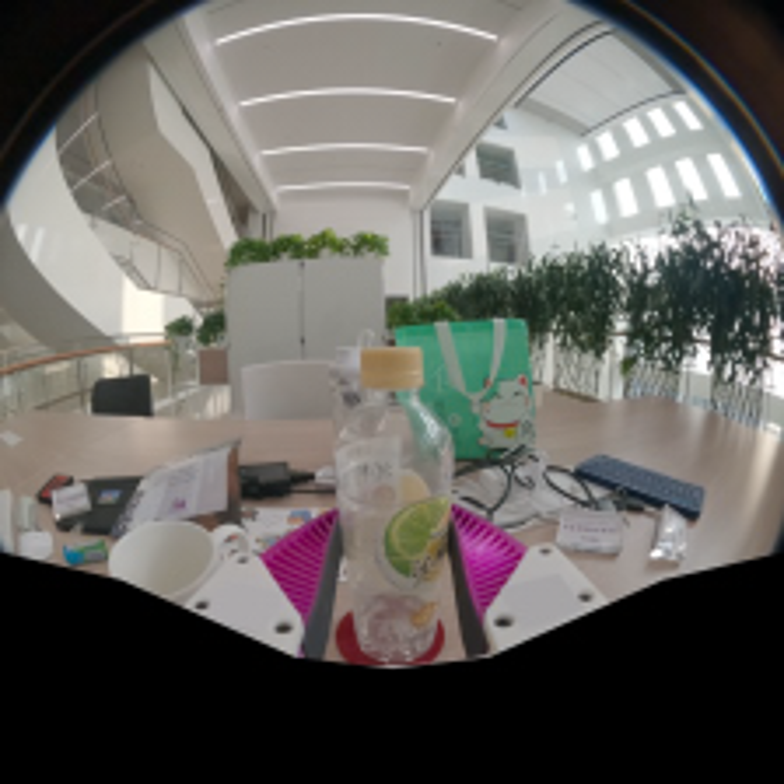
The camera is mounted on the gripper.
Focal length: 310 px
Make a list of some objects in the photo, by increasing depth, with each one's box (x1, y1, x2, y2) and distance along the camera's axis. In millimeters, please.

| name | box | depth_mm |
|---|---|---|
| black power adapter | [238, 462, 315, 500] | 423 |
| green tote bag | [396, 318, 536, 458] | 520 |
| white chair | [242, 360, 332, 420] | 932 |
| green potted plant | [224, 238, 273, 270] | 2586 |
| green potted plant | [164, 315, 196, 371] | 2595 |
| green potted plant | [270, 234, 308, 259] | 2723 |
| white cabinet | [224, 259, 385, 413] | 2731 |
| green potted plant | [196, 308, 228, 346] | 2746 |
| green potted plant | [304, 228, 350, 259] | 2771 |
| green potted plant | [350, 231, 388, 259] | 2875 |
| green potted plant | [388, 298, 458, 329] | 2984 |

